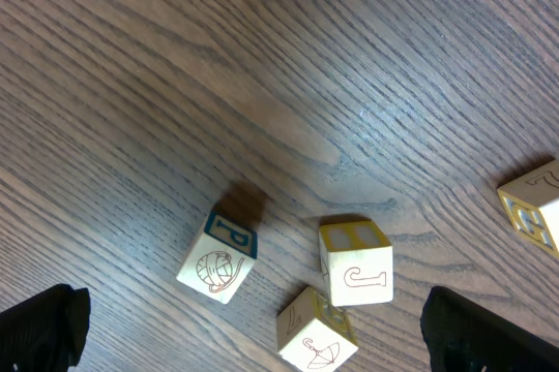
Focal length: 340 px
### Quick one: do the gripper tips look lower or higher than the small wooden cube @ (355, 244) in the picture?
Lower

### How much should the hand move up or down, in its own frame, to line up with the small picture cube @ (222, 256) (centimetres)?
2.9 centimetres down

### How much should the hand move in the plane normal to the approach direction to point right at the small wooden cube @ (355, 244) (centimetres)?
5.5 centimetres right, then 2.3 centimetres down

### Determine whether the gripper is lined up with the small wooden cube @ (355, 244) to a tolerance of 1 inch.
Nope

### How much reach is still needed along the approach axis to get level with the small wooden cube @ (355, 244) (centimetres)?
6.2 centimetres

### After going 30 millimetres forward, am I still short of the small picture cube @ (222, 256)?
Yep

